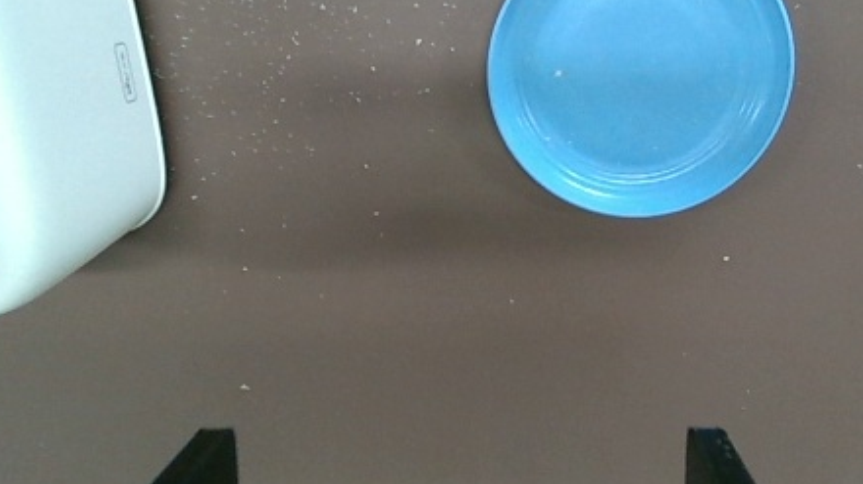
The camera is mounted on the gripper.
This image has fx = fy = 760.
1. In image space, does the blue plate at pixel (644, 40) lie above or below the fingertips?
Above
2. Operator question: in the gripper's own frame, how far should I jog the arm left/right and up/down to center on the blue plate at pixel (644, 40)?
Right by 9.6 centimeters / up by 10.9 centimeters
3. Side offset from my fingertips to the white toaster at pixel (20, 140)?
Left by 23.6 centimeters
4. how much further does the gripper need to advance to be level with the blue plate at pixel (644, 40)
Roughly 34.7 centimeters
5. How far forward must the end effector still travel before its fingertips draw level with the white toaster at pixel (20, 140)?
Roughly 21.7 centimeters
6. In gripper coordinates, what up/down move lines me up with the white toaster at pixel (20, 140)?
Up by 5.2 centimeters
